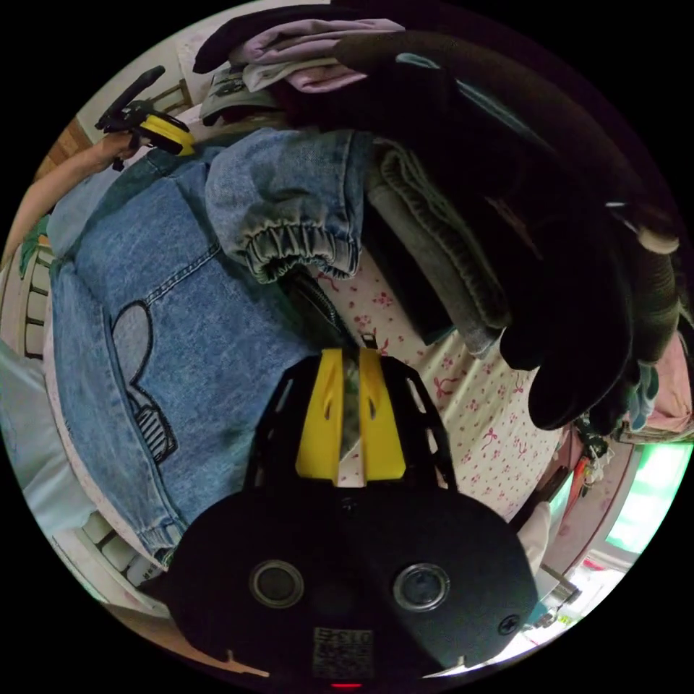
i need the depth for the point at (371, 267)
I'd estimate 20.9 centimetres.
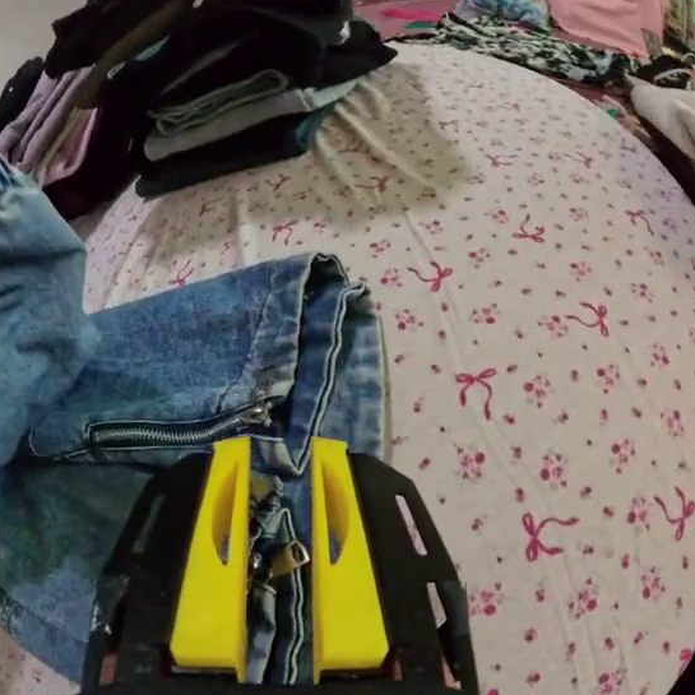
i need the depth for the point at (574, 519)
I'd estimate 18.6 centimetres.
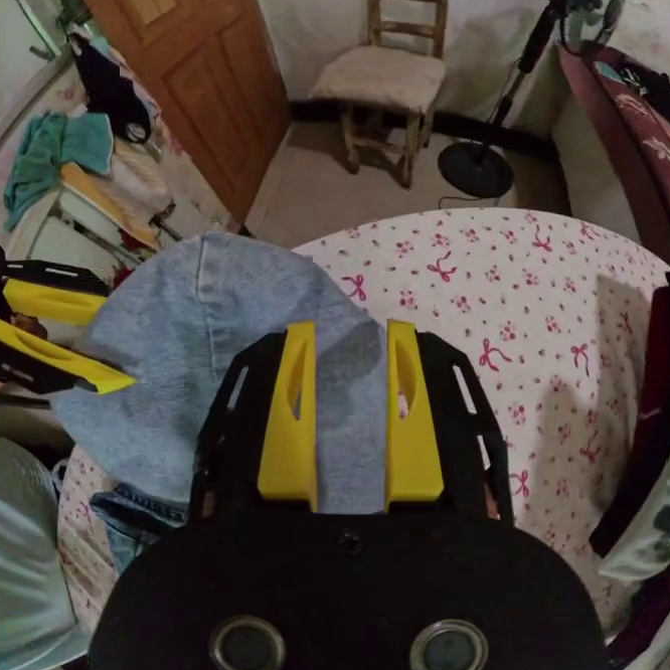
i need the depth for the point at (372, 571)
I'd estimate 4.1 centimetres.
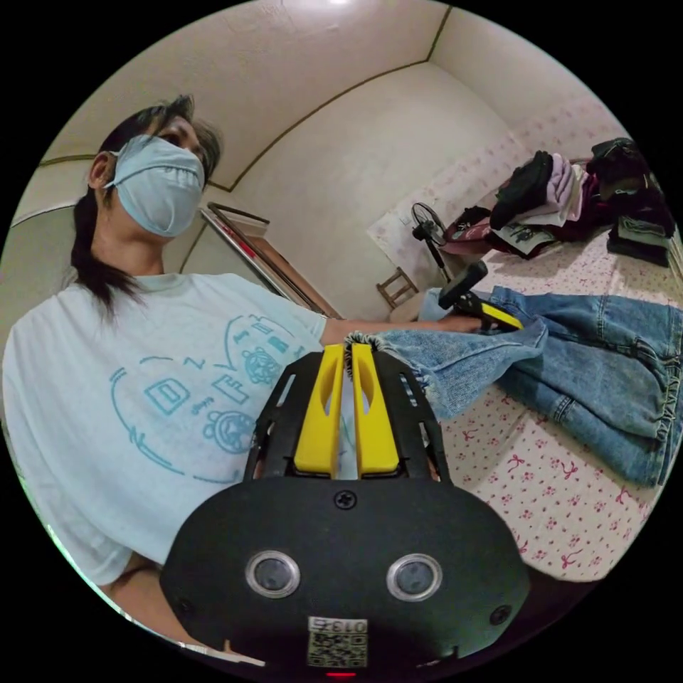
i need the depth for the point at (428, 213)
I'd estimate 158.7 centimetres.
